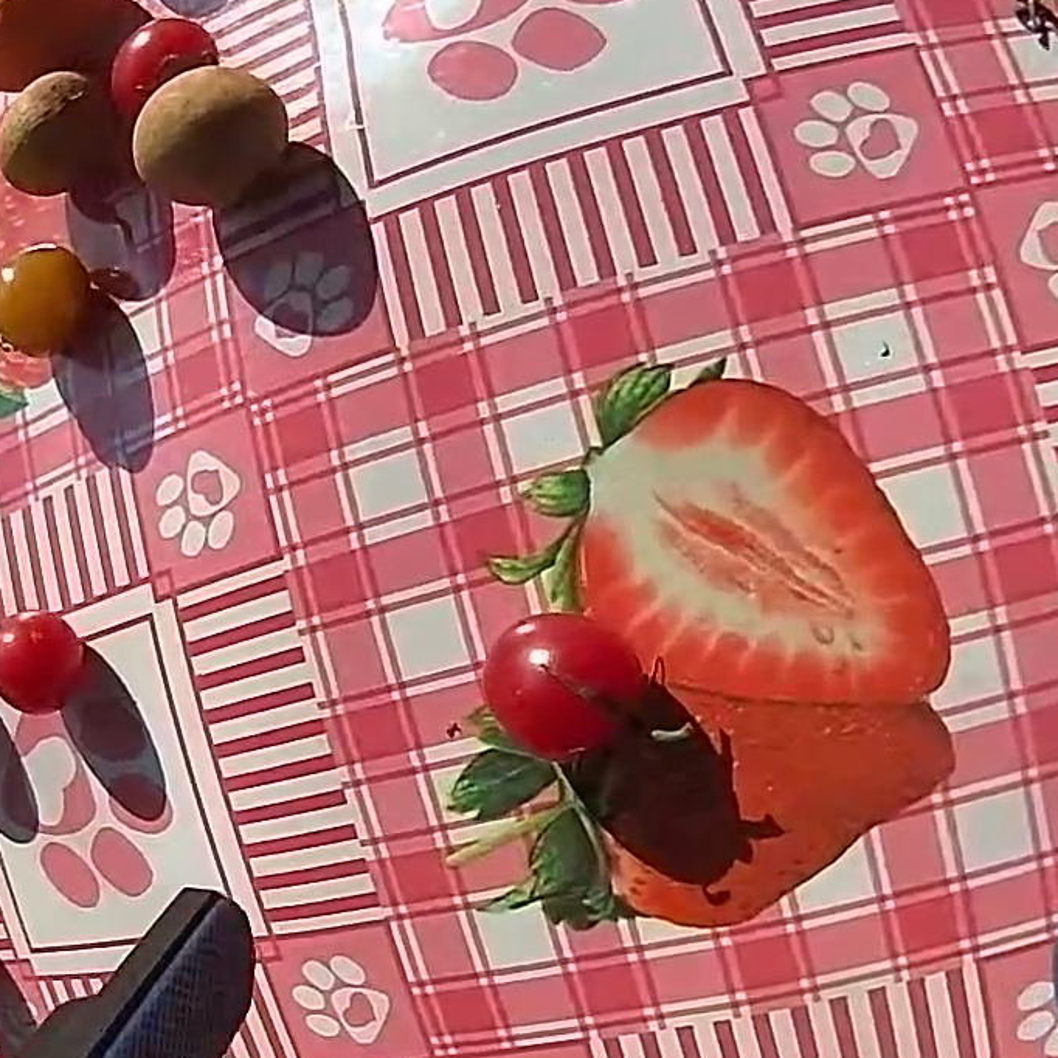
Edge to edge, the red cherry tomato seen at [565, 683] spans 2.1 centimeters.
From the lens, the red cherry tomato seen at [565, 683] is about 13.2 centimeters away.
